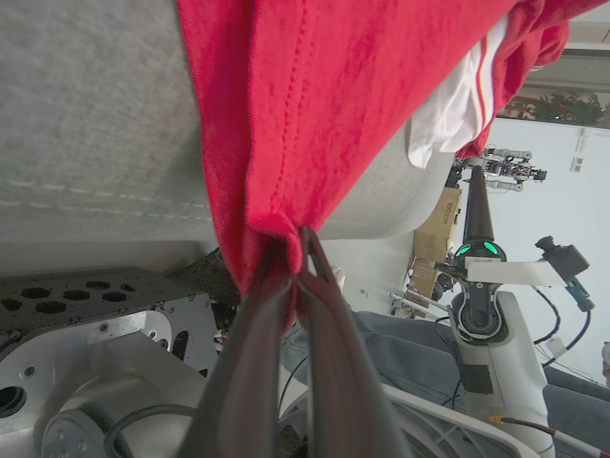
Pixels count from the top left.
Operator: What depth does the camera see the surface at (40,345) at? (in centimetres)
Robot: 20 cm
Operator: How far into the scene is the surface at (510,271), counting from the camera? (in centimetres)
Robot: 30 cm
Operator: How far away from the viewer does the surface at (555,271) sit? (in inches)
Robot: 12 in
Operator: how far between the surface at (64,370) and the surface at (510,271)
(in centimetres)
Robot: 38 cm
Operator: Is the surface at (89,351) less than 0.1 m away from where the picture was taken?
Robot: No
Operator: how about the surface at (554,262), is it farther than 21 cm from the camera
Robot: Yes
